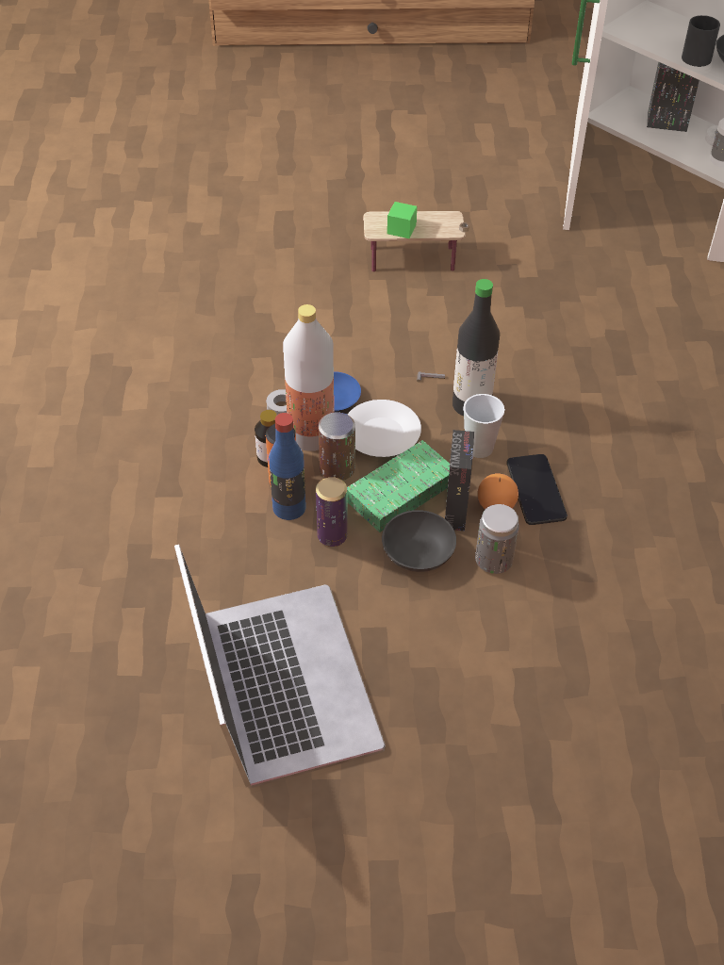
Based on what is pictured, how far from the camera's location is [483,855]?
5.857 ft

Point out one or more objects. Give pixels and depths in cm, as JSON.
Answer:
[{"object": "can", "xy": [337, 446], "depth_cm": 217.2}, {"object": "cube", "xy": [402, 220], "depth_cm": 253.2}]

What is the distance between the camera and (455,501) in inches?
83.34

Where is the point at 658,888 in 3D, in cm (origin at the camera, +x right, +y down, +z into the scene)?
(42.6, 58.3, 175.5)

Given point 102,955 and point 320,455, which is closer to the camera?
point 102,955

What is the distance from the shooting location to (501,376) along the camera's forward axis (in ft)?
7.98

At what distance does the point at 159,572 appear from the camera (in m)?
2.11

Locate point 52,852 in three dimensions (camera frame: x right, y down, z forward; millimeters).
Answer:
(-452, 540, 1783)

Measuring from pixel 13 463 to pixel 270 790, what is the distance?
83.1 cm

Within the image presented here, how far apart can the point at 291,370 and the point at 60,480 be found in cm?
48.0

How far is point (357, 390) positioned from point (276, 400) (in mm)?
159

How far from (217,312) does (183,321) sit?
7.4 cm

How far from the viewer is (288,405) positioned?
2.24m

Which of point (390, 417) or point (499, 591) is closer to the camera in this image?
point (499, 591)

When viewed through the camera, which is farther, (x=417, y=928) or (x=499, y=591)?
(x=499, y=591)

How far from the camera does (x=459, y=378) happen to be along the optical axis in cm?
229.8

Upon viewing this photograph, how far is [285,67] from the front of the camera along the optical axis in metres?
3.17

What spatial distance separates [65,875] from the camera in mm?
1762
